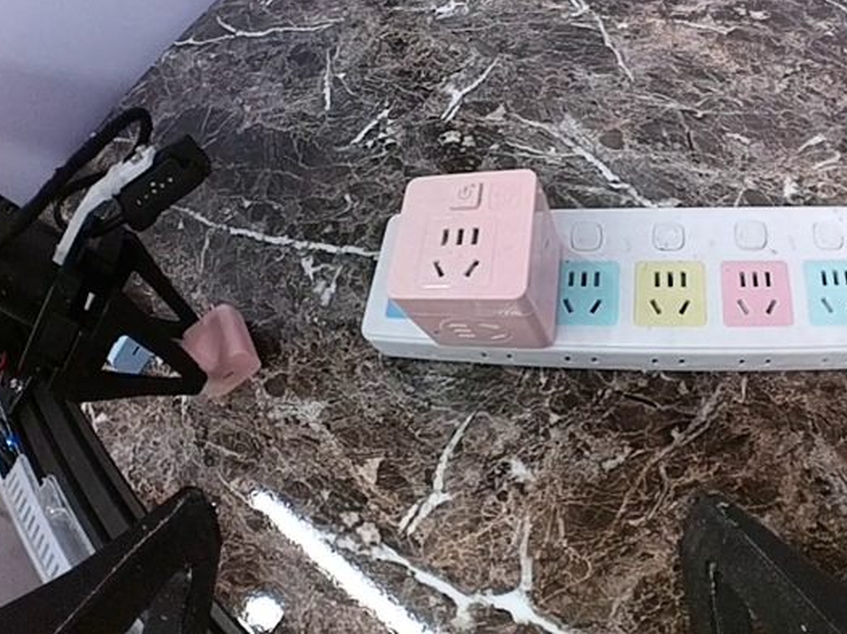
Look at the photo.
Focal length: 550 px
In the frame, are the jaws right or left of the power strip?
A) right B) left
B
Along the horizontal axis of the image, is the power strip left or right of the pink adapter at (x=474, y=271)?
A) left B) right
B
